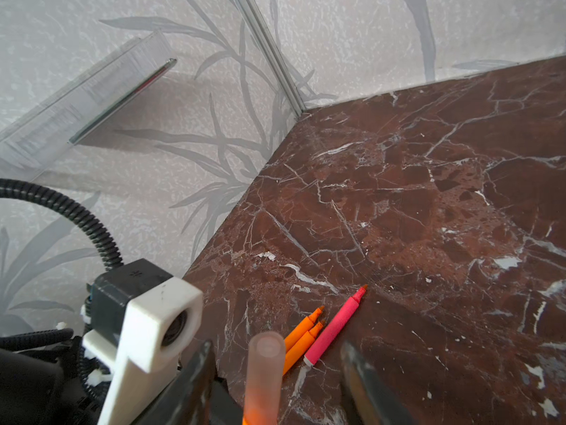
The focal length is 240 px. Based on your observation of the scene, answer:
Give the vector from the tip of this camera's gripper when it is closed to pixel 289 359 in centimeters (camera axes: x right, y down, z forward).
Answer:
(1.3, 13.0, 22.1)

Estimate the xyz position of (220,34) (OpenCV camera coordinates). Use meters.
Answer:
(-0.167, -0.438, 0.628)

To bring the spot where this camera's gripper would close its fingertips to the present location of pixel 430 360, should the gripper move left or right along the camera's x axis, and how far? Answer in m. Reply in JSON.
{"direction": "right", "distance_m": 0.158}

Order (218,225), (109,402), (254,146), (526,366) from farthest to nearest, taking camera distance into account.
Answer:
(254,146) > (218,225) > (526,366) > (109,402)

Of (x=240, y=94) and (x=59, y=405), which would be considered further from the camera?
(x=240, y=94)

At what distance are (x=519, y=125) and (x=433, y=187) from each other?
14.3 cm

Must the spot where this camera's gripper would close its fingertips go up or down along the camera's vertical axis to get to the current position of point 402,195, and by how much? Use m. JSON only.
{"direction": "up", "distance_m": 0.076}

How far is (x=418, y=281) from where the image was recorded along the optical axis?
1.003 feet

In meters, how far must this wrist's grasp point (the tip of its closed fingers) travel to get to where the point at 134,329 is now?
0.063

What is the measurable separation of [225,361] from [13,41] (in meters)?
0.617

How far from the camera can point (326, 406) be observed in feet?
0.898

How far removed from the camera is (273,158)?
70.1 cm

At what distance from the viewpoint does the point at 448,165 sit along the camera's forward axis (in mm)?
385

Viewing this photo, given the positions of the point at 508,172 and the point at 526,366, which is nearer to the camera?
the point at 526,366

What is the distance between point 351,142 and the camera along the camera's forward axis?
554 millimetres

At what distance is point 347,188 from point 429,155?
5.62 inches

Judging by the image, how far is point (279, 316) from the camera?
0.376 meters

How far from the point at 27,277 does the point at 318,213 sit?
577 mm

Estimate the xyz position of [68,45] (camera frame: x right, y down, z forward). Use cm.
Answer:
(-40.5, -29.6, 43.8)

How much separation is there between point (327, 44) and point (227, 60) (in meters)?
0.270

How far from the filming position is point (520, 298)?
0.816 feet

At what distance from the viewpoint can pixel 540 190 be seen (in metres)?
0.299

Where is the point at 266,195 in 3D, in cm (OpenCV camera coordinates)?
(-4.5, -3.9, 60.6)

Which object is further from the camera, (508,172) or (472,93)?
(472,93)

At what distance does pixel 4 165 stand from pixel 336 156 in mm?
580

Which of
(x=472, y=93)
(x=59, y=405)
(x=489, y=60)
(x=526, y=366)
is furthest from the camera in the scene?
(x=489, y=60)

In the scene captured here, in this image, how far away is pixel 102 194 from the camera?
50.5 cm
